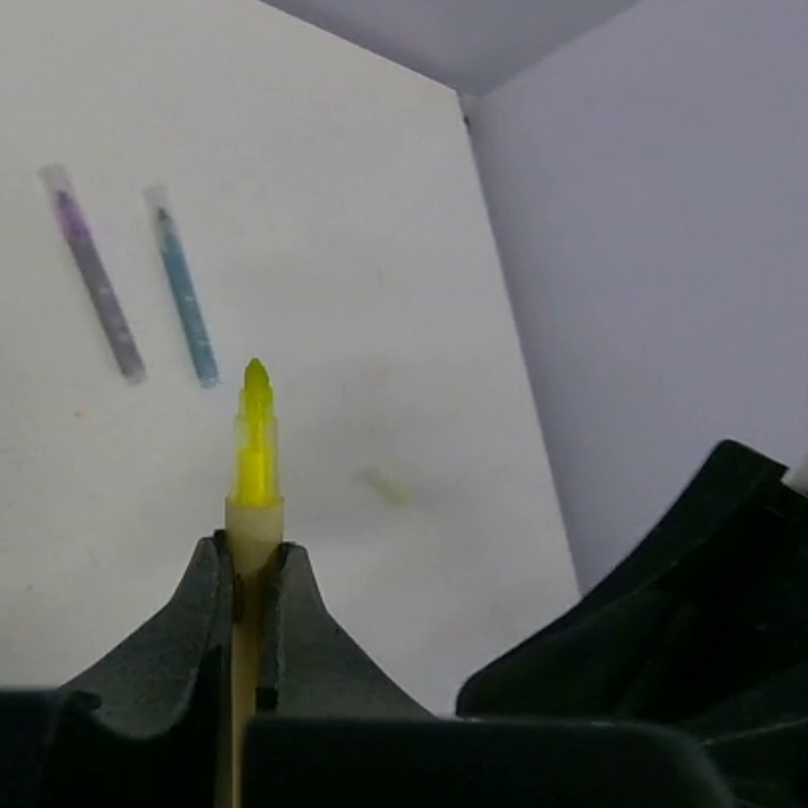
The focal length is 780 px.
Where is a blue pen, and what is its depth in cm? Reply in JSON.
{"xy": [166, 231], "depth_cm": 45.6}
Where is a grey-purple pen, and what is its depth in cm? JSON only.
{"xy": [68, 213], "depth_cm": 40.8}
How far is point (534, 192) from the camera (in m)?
0.799
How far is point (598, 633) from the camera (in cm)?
23.3
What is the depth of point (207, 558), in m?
0.128
